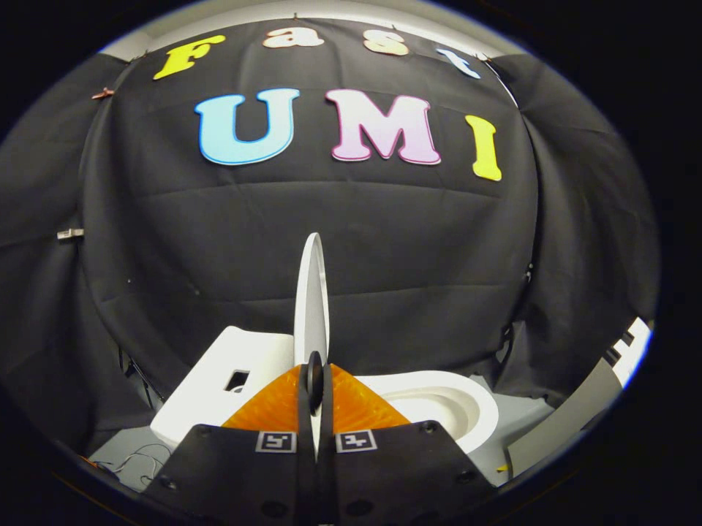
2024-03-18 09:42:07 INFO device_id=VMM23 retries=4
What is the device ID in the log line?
VMM23
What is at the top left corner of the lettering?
It is a yellow cut-out letter F.
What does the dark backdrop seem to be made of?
It seems to be made of black fabric.
how far between the point at x=442, y=326 and the point at x=200, y=407
[metres]
around 0.869 meters
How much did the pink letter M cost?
I can't tell what the letter cost from the photo.
Find the distance between the point at x=442, y=326 and the camera. [metres]
around 0.879 meters
